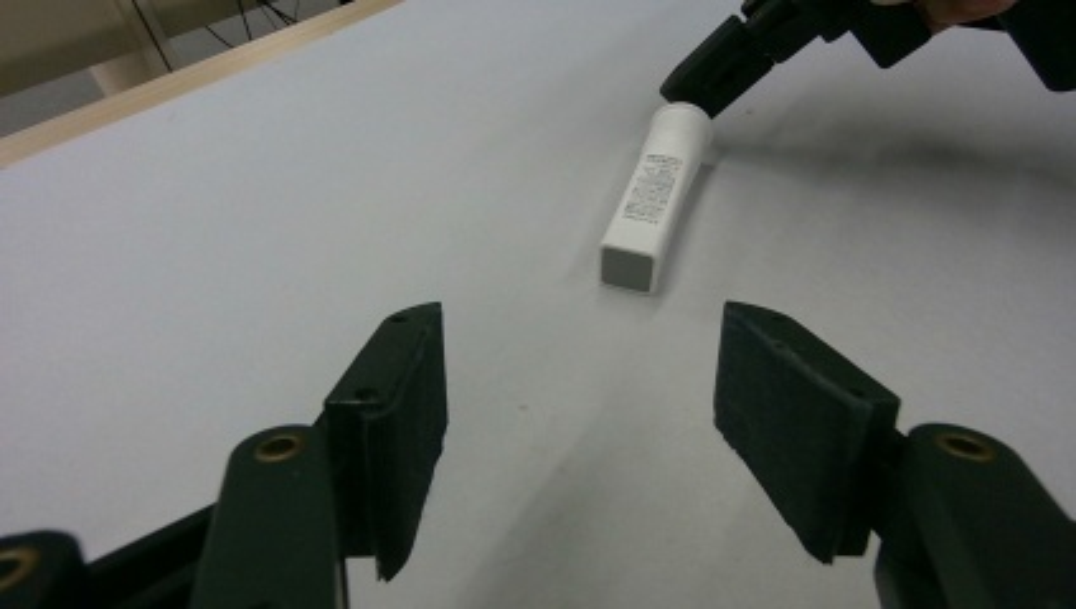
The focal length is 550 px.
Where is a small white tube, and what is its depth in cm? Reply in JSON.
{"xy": [678, 140], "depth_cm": 21.4}
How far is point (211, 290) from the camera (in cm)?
20.2
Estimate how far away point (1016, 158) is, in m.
0.24
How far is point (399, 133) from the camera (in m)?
0.28
